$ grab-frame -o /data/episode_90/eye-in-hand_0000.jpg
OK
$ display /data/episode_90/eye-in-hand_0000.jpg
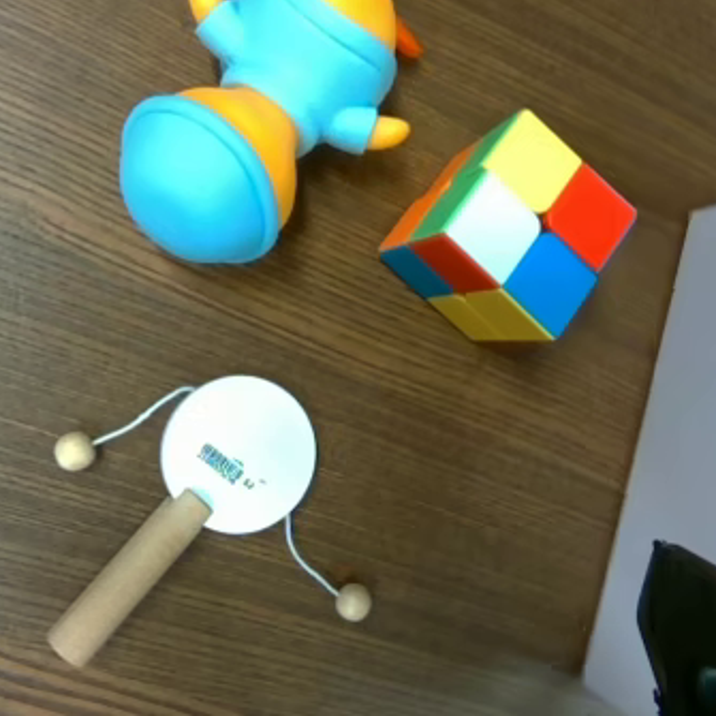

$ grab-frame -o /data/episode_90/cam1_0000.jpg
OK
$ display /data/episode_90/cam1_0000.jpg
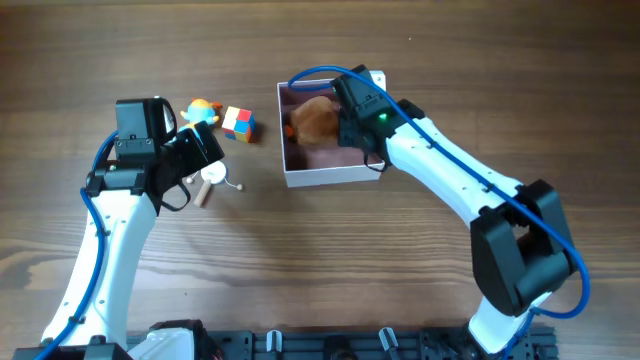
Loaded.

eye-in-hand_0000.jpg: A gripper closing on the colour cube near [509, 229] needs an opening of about 61 millimeters.
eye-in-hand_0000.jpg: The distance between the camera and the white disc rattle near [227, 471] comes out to 219 millimeters.
